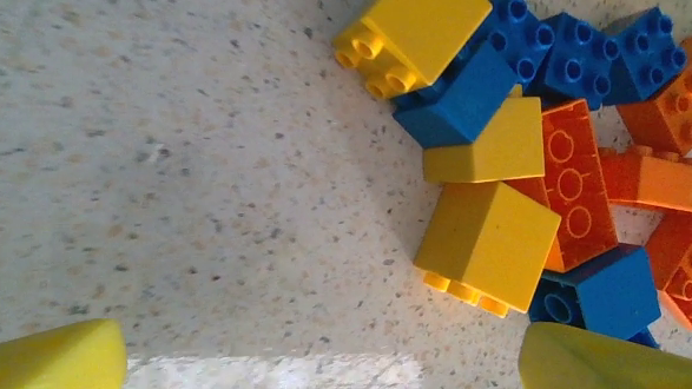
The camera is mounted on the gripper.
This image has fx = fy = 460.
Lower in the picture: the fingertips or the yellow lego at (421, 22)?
the fingertips
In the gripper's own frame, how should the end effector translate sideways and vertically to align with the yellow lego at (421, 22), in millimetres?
right 32 mm and up 50 mm
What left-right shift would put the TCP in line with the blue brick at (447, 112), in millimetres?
right 42 mm
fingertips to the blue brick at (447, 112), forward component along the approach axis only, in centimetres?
7.9 cm
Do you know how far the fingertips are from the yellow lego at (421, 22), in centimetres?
10.6 cm
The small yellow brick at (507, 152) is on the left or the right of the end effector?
right
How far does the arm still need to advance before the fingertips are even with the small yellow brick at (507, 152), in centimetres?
8.0 cm
